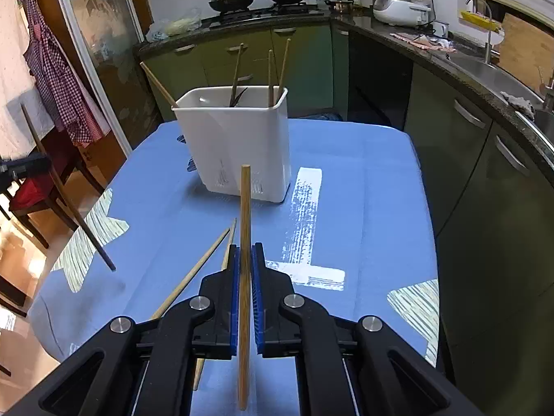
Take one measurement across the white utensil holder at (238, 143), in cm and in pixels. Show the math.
Actual size: about 16.4 cm
Opposite edges: (229, 85), (233, 195)
Apparent size = sqrt((233 - 229)^2 + (195 - 85)^2) = 110 px
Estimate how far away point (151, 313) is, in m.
0.28
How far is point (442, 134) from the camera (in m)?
0.60
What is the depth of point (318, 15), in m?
1.28
